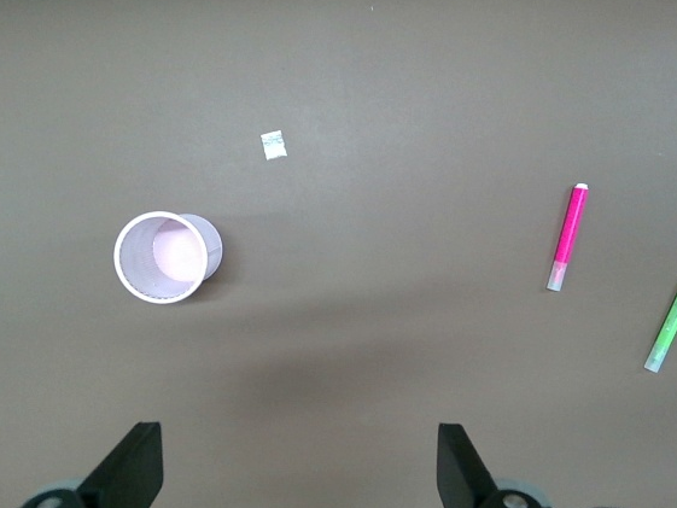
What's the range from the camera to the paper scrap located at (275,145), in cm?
54.0 cm
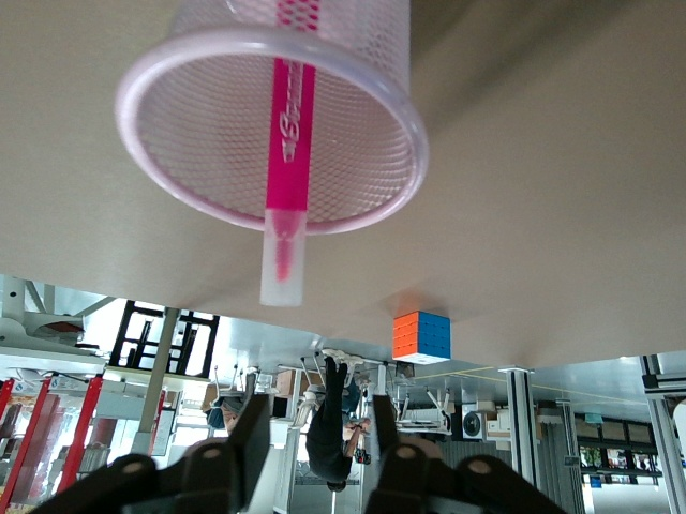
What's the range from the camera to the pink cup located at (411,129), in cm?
10.3 cm
